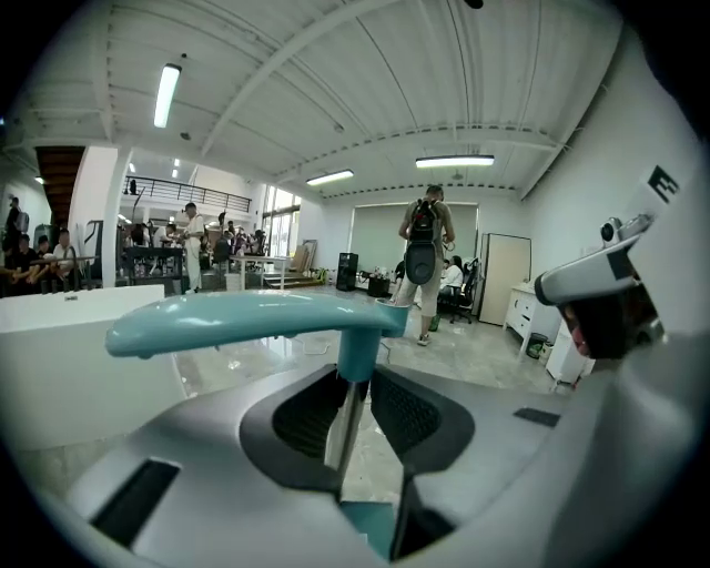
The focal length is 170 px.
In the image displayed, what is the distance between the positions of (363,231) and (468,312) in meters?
3.629

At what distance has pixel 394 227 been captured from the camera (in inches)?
177.88

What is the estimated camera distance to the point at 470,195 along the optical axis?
3.363 meters

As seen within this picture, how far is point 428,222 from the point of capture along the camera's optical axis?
1625 mm

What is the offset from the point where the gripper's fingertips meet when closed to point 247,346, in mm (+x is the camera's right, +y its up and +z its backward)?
(-998, -552, -1254)

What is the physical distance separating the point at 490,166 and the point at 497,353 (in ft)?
10.948

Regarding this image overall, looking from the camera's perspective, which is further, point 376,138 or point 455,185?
point 455,185

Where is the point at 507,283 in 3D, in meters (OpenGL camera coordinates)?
(3.161, -0.027, -2.745)

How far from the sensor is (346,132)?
7.350 ft

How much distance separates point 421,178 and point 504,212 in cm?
216.9

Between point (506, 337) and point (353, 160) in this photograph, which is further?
point (353, 160)

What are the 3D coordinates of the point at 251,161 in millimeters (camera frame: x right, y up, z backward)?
(-2333, 2756, -2981)

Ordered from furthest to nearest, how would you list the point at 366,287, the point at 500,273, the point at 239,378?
the point at 366,287 → the point at 500,273 → the point at 239,378

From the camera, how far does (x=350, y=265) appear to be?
4.747 metres

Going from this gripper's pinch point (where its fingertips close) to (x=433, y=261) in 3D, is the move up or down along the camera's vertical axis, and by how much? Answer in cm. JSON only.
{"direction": "up", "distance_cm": 27.2}

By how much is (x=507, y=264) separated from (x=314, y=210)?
596.1 cm

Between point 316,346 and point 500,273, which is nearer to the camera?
point 316,346

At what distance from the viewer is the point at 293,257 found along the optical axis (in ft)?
19.890

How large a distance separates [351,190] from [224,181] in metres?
4.686

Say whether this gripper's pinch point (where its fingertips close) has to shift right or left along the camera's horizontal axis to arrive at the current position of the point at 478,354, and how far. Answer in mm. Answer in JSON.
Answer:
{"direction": "right", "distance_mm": 1473}

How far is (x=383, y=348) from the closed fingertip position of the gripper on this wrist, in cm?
176.1

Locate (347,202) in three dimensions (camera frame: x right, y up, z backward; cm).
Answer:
(-19.3, 256.2, -508.2)

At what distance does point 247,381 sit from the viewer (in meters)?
0.949

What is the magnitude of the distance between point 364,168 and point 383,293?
10.326ft

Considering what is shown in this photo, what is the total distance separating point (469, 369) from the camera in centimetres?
134.0

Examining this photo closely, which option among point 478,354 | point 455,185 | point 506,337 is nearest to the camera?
point 478,354

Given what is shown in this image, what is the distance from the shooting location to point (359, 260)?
5.104 m
